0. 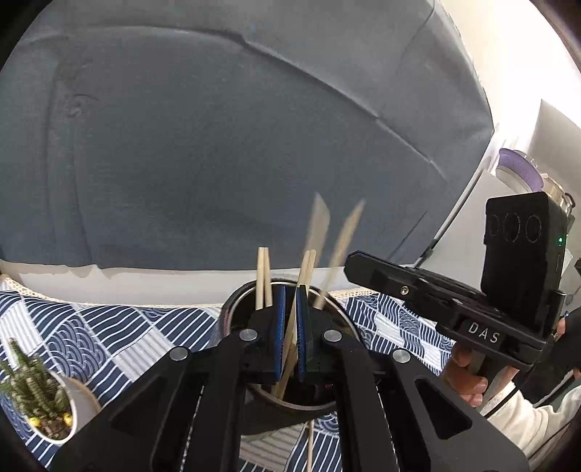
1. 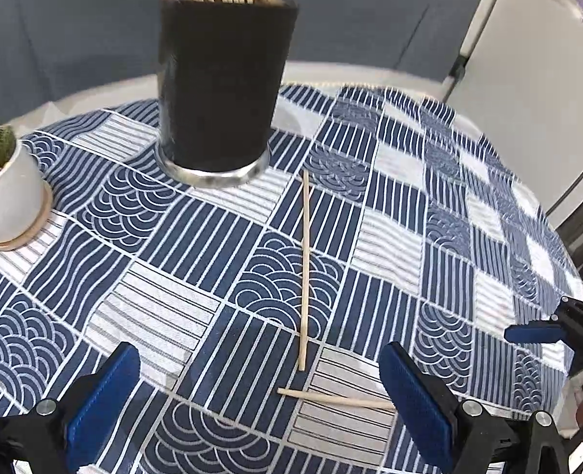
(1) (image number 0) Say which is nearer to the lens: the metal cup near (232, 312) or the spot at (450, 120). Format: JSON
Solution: {"value": "metal cup near (232, 312)"}
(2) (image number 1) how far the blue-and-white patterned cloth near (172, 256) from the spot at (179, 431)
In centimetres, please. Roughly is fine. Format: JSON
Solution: {"value_cm": 13}
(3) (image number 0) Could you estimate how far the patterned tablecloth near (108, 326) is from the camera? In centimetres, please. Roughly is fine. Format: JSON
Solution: {"value_cm": 19}
